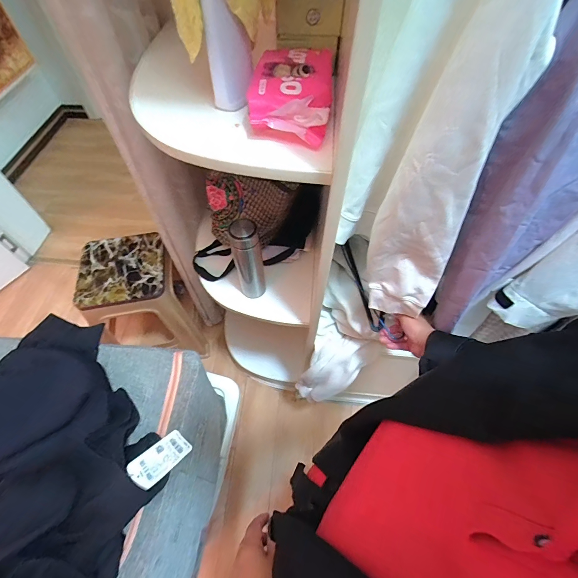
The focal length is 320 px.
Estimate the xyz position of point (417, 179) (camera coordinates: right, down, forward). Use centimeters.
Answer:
(16.2, -13.8, 39.7)

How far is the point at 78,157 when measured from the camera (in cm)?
202.0

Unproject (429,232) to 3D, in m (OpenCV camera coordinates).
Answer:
(0.208, -0.083, 0.466)

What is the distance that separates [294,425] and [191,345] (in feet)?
1.74

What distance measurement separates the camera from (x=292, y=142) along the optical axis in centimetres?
43.4

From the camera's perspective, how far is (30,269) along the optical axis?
1.57 m

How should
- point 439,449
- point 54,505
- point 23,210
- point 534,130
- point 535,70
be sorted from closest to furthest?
point 439,449
point 535,70
point 534,130
point 54,505
point 23,210

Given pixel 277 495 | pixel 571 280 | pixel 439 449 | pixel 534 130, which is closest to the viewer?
pixel 439 449

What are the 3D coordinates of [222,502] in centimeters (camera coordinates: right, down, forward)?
(-23.0, 74.4, 109.9)

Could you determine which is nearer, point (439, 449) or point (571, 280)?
point (439, 449)

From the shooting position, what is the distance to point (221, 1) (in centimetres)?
37.0

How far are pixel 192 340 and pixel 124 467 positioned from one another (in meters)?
0.87

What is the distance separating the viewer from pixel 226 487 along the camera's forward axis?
3.671 ft

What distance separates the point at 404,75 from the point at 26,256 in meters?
1.86

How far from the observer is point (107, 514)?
1.402 ft

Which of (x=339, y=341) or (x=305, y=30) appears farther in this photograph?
(x=339, y=341)

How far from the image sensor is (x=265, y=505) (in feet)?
3.80

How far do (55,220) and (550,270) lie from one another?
207.0 centimetres

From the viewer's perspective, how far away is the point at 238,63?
1.415 ft

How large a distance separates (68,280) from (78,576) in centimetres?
145.5

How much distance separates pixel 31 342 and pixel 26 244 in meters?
1.29

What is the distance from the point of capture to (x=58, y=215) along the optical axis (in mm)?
1699

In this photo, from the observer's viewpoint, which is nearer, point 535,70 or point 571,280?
point 535,70
